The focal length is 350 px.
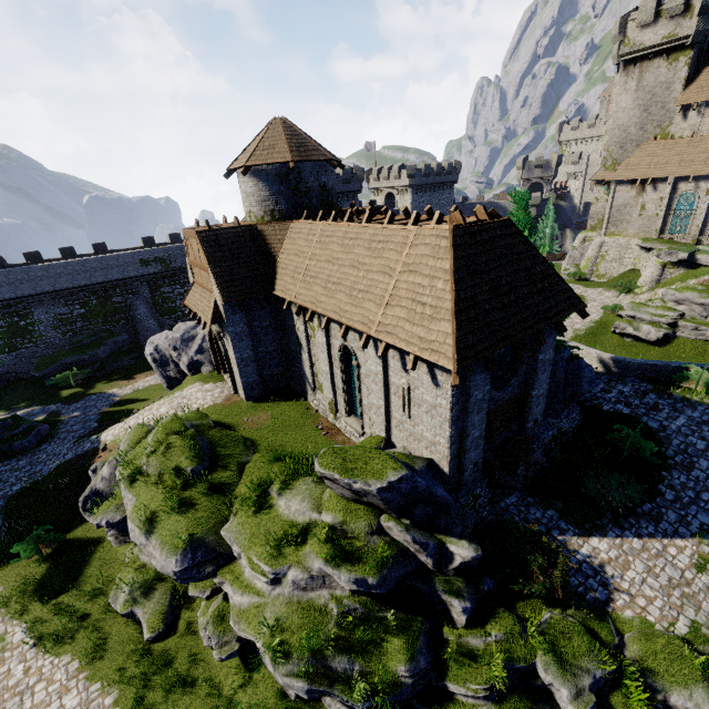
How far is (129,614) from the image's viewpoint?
13.6m

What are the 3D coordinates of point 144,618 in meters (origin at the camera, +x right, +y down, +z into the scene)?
(-7.95, 10.00, 13.42)

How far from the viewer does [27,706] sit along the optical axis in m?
11.7

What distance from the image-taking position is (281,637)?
32.8 ft

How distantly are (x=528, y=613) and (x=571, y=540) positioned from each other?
3.45 metres

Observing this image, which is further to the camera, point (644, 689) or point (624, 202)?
point (624, 202)

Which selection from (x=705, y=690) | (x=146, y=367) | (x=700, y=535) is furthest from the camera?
(x=146, y=367)

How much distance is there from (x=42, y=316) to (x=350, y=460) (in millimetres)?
41013

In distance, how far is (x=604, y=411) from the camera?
1705 cm

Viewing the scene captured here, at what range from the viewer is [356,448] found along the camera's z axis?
427 inches

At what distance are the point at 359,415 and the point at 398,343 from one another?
6471mm

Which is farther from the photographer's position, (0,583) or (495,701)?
(0,583)

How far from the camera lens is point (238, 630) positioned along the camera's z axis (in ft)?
35.1

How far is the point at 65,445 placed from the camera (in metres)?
22.9

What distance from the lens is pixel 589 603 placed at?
11.2 m

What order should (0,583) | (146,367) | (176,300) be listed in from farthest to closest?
(176,300) > (146,367) > (0,583)

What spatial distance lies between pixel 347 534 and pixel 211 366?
1733 centimetres

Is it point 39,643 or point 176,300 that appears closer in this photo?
point 39,643

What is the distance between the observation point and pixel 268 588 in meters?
10.7

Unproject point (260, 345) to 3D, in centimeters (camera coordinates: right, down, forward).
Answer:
(-516, -52, 1955)

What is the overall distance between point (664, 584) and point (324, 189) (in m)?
21.6

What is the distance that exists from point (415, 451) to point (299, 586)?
5697 mm

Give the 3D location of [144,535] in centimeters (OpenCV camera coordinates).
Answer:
(-743, 641, 1255)
